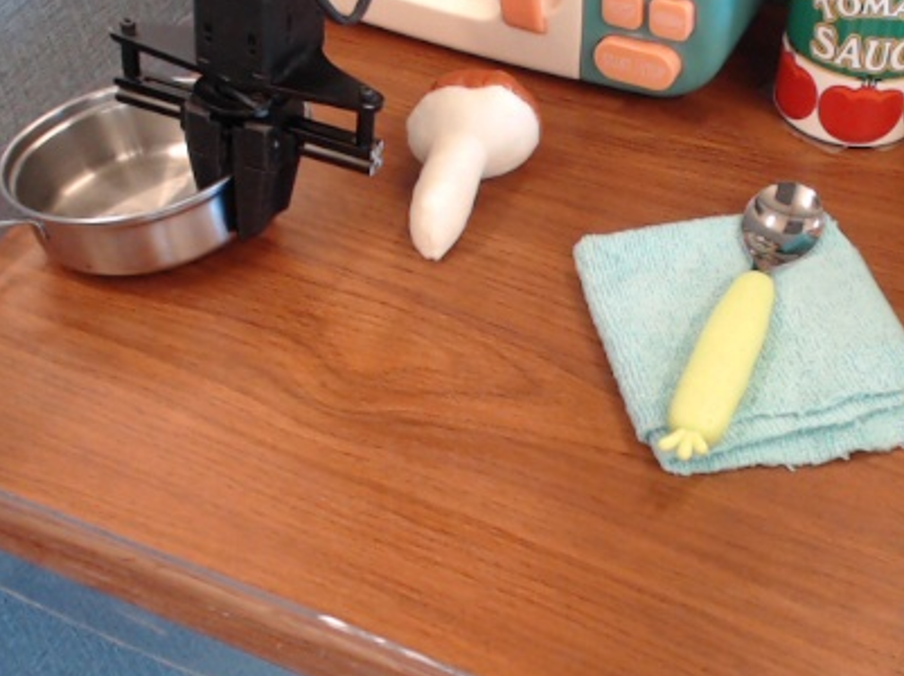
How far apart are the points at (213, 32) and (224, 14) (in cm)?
0.9
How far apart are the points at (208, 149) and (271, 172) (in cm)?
2.5
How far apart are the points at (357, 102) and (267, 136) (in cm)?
3.6
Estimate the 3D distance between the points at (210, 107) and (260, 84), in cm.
2.6
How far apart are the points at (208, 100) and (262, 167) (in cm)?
3.0
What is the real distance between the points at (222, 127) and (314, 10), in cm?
5.4
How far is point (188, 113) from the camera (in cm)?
48.8
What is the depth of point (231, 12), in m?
0.461
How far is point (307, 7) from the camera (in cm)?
48.5
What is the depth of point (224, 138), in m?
0.498
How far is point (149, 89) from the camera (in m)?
0.499
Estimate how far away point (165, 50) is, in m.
0.482
